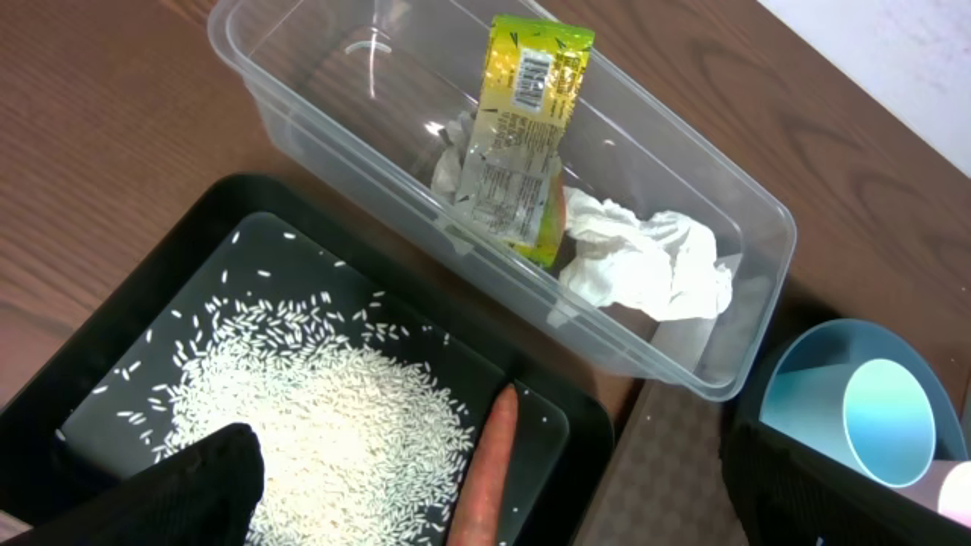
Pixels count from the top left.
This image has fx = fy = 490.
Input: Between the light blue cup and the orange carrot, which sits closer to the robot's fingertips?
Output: The orange carrot.
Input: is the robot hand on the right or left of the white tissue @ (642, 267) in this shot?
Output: Left.
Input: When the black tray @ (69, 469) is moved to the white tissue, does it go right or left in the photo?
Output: Right.
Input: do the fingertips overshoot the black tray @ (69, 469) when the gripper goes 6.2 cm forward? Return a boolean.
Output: False
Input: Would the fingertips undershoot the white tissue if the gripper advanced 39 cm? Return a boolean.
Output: False
